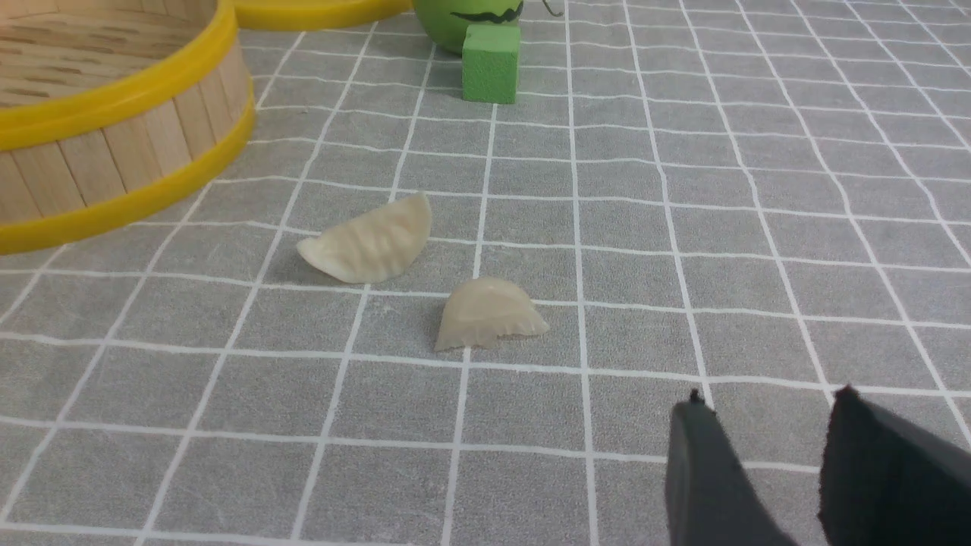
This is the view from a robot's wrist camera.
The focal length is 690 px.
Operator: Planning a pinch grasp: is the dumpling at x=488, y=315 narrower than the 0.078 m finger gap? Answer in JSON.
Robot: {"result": true}
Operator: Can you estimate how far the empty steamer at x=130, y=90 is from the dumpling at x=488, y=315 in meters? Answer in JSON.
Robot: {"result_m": 0.189}
